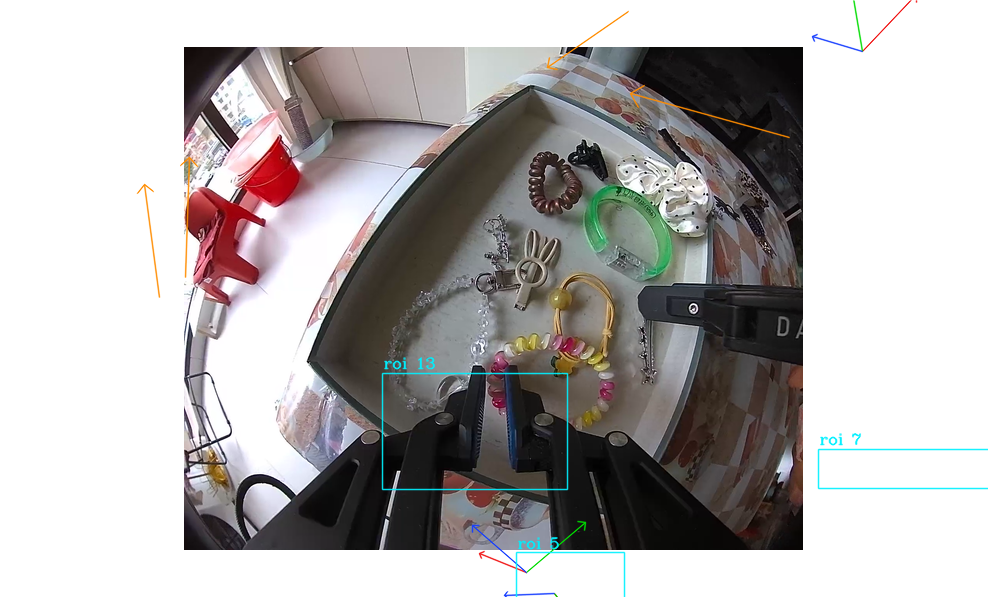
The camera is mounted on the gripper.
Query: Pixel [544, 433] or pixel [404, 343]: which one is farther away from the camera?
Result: pixel [404, 343]
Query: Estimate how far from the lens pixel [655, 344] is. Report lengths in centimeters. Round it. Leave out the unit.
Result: 15
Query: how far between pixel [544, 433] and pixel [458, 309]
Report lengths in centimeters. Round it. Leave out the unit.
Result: 9
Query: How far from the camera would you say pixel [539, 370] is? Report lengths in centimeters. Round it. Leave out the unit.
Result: 14
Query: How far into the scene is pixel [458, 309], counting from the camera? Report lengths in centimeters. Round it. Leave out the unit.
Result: 14
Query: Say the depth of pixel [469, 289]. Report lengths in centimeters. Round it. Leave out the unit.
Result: 14
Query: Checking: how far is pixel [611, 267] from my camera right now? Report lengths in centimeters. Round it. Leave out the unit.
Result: 15
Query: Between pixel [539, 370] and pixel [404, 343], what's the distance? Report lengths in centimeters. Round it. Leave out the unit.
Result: 8
